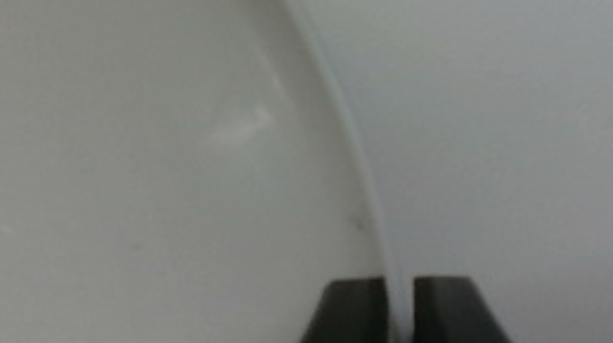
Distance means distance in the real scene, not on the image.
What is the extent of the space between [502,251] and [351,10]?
0.146 ft

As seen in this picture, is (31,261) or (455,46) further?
(455,46)

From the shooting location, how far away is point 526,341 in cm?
16.6

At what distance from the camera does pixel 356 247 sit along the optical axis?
0.141m

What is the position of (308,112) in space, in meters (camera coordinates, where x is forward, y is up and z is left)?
(0.146, 0.008, 0.000)

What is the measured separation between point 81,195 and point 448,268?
0.190ft

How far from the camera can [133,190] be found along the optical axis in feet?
0.468

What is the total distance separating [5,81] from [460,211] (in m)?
0.070

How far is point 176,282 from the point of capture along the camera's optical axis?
0.468 ft

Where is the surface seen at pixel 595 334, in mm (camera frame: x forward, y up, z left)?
(165, -25, -44)

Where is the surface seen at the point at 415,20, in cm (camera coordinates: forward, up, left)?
(16.6, 2.4, -1.7)

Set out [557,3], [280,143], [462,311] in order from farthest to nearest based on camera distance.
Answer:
[557,3] → [280,143] → [462,311]

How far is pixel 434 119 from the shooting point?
0.166m

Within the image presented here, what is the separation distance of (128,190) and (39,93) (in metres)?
0.018

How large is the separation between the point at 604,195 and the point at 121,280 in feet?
0.243

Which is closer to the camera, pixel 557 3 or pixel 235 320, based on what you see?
pixel 235 320

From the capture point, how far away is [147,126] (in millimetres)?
142

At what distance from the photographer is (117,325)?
0.474 feet

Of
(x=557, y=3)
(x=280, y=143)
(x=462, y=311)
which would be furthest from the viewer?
(x=557, y=3)

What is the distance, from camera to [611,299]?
0.541 ft

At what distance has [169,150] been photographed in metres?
0.141

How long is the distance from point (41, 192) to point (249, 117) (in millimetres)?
30

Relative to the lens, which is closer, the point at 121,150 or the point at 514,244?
the point at 121,150
